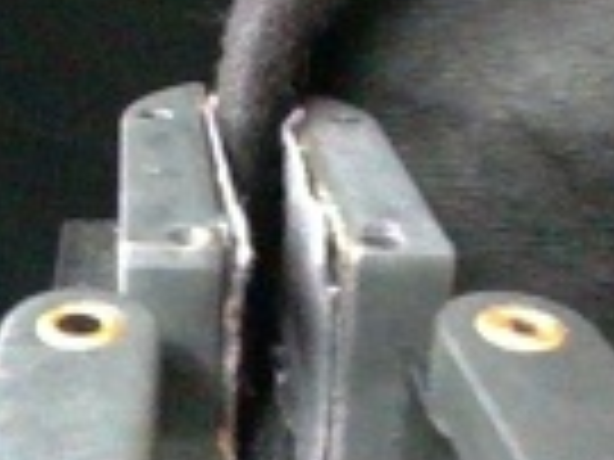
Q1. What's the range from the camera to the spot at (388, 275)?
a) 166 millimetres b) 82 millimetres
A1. b

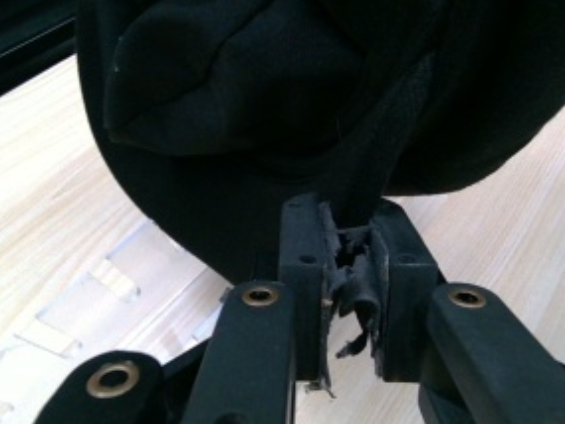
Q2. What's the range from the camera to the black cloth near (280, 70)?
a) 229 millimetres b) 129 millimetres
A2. b

